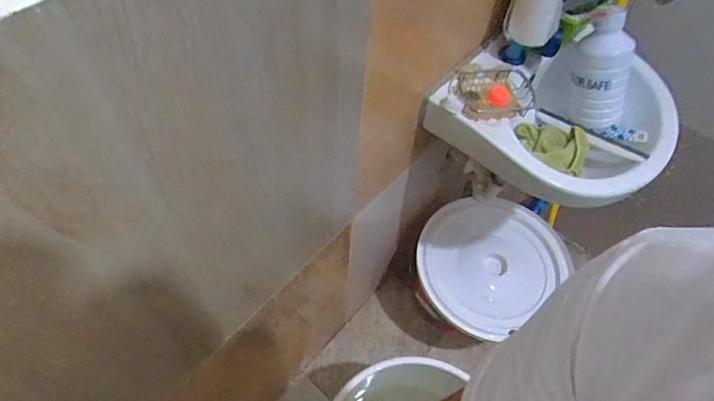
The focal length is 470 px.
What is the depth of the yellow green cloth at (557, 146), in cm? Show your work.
Endpoints: (513, 129), (587, 156)
Real span ≈ 14.0 cm
Span in the image = √((587 - 513)² + (156 - 129)²) = 79 px
Distance from the camera = focal length · real span / span in the image = 470 · 14.0 / 79 = 83.3 cm
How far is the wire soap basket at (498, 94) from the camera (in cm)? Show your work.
Endpoints: (451, 92), (534, 92)
Real span ≈ 14.2 cm
Span in the image = 534 - 451 = 83 px
Distance from the camera = focal length · real span / span in the image = 470 · 14.2 / 83 = 80.4 cm
